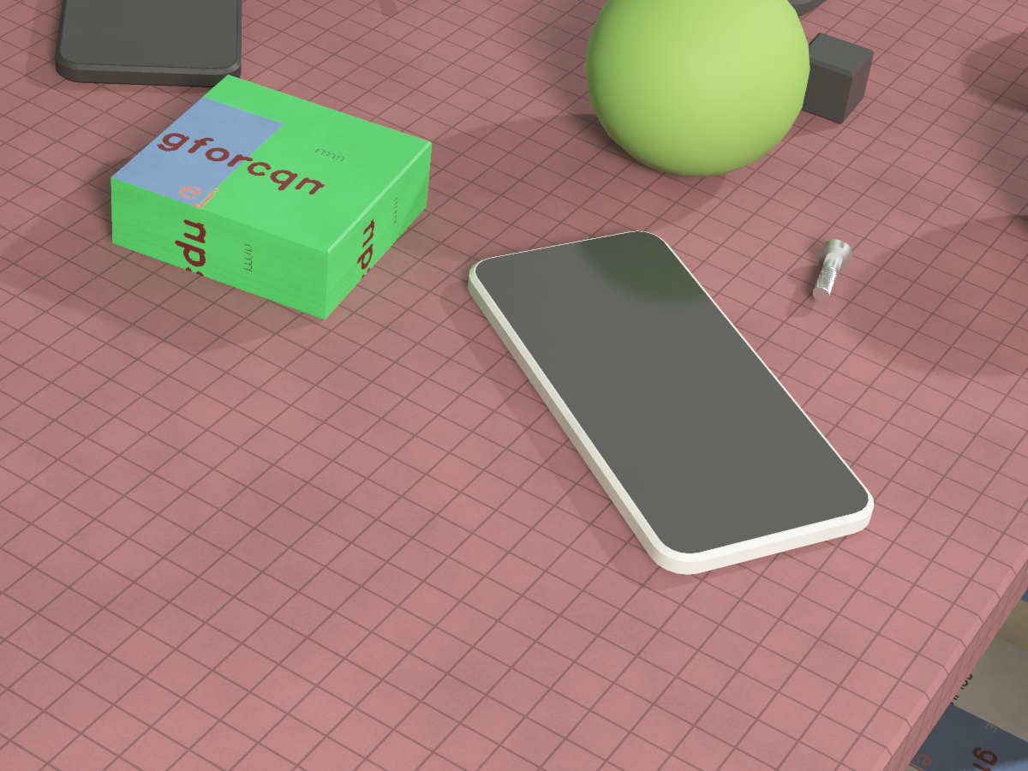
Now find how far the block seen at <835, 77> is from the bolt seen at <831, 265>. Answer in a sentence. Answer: I get 109 mm.
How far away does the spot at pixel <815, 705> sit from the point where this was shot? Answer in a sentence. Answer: I'd say 599 mm.
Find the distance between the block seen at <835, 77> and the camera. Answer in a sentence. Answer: The depth is 825 mm.
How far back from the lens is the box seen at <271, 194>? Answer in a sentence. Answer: Its depth is about 713 mm.
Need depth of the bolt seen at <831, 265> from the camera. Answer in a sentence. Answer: The bolt seen at <831, 265> sits about 748 mm away.
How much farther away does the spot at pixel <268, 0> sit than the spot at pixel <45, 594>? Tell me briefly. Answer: Around 265 mm, I think.
